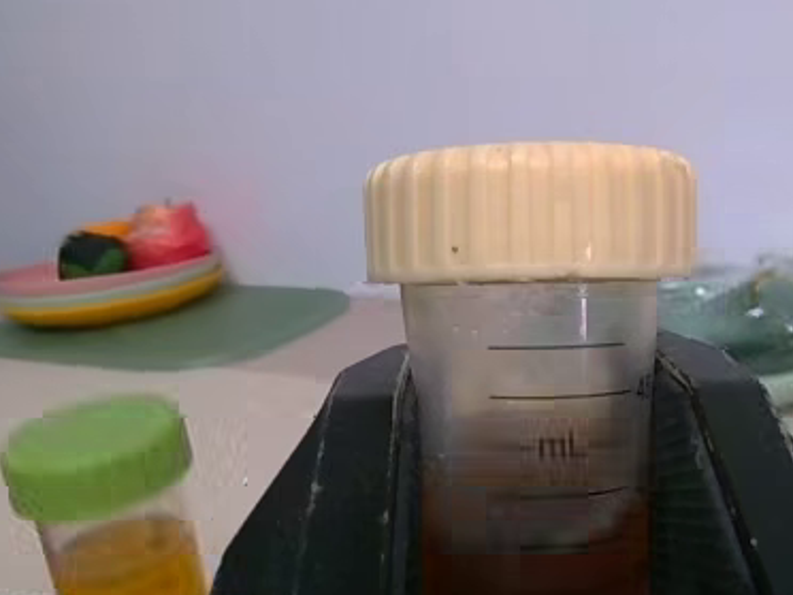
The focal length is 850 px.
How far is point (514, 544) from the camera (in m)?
0.080
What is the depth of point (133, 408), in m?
0.165
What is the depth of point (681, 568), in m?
0.076
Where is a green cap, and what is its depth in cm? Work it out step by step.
Pixel: (79, 463)
Endpoints: (7, 481), (187, 436)
Apparent size = √((187 - 7)² + (481 - 436)²) = 186 px
Actual size ≈ 3.3 cm
Depth = focal length × actual size / apparent size = 850 × 3.3 / 186 = 15.1 cm
